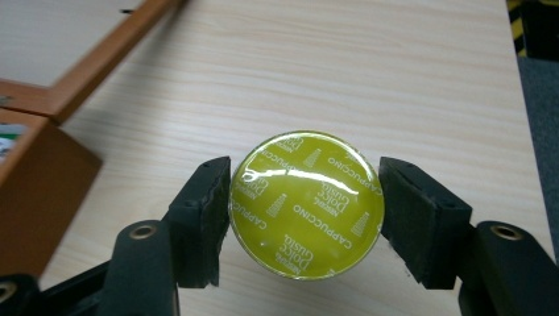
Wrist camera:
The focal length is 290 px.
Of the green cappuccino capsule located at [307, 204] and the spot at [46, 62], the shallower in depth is the green cappuccino capsule located at [307, 204].
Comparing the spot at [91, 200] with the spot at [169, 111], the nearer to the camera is the spot at [91, 200].
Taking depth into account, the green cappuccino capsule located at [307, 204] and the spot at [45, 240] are 157 mm apart.
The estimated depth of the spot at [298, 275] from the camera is 81 mm.
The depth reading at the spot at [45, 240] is 156 mm.
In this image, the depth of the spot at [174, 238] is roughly 68 mm.
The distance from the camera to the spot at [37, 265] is 154 mm.
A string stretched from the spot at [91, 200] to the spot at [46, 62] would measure 141 mm.
